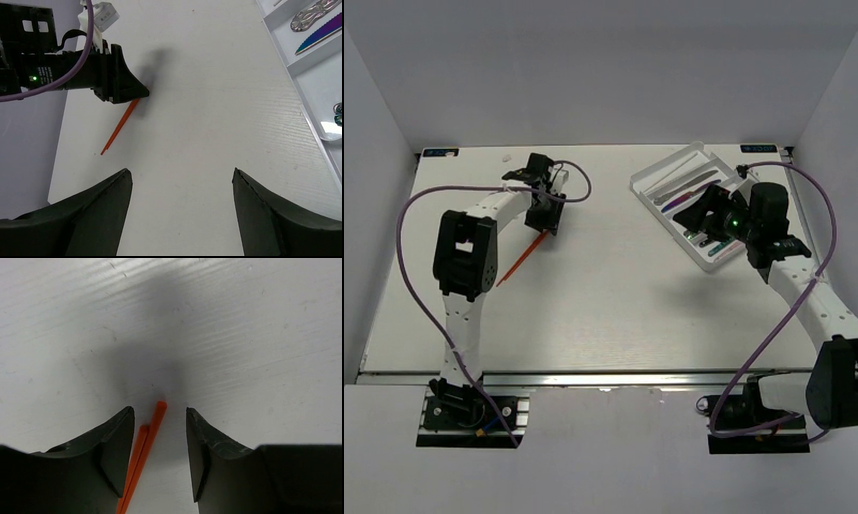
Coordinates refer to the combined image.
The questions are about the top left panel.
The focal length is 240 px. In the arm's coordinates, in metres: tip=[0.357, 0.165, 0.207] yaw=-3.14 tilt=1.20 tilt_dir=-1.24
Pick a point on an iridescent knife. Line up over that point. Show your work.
Iridescent knife: at (336, 27)
Spot straight below the gripper: (285, 184)
Offset right in the image ≈ 0.076 m
Offset up in the image ≈ 0.179 m
Image right, in the arm's axes = (cos(yaw), sin(yaw)) = (cos(-3.14), sin(-3.14)) = (-1.000, -0.002)
Image up, in the arm's axes = (-sin(yaw), cos(yaw)) = (0.002, -1.000)
Move = offset right × image right + offset up × image up = 0.076 × (-1.000, -0.002) + 0.179 × (0.002, -1.000) = (-0.076, -0.179) m
New position = tip + move = (0.357, 0.165) + (-0.076, -0.179) = (0.281, -0.014) m
Distance to move = √((-0.076)² + (-0.179)²) = 0.194 m
Lined up already (within 0.02 m)? 0.194 ≥ 0.02, so no
